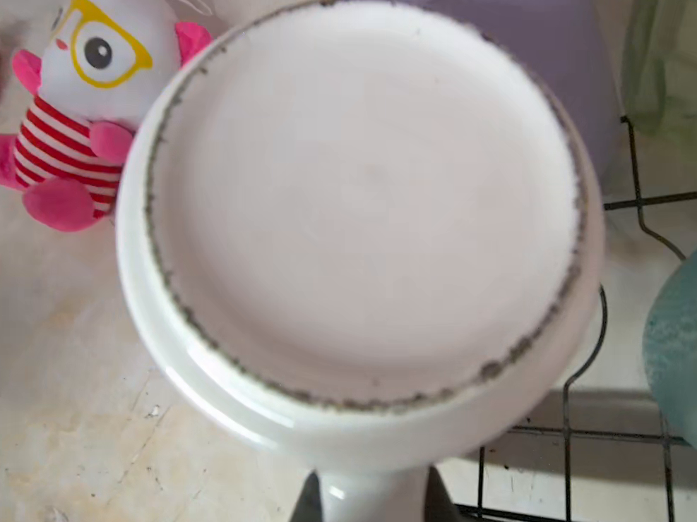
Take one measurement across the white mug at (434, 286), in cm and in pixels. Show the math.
Physical size ≈ 6.7 cm
Endpoints: (208, 414), (599, 193)
Apparent size = √((599 − 208)² + (414 − 193)²) = 449 px
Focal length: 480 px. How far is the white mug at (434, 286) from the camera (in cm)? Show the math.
Distance = focal length × physical size ÷ apparent size = 480 × 6.7 ÷ 449 = 7.2 cm
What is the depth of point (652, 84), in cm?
18.0
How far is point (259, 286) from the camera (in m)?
0.070
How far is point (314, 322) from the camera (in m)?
0.068
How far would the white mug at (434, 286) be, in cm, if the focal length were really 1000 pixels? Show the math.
Distance = focal length × physical size ÷ apparent size = 1000 × 6.7 ÷ 449 = 14.9 cm
